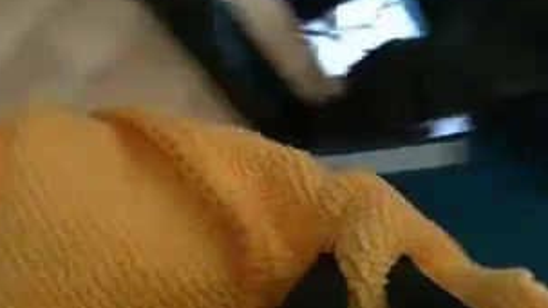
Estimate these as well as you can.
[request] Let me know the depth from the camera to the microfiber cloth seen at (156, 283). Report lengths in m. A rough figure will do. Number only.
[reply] 0.10
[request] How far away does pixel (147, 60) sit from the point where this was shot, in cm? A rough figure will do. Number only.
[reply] 41
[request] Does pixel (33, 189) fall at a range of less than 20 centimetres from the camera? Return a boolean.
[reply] true
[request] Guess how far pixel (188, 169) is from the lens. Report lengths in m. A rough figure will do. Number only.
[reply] 0.11
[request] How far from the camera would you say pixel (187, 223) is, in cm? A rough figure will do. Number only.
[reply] 11
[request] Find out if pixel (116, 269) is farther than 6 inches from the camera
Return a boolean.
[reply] false
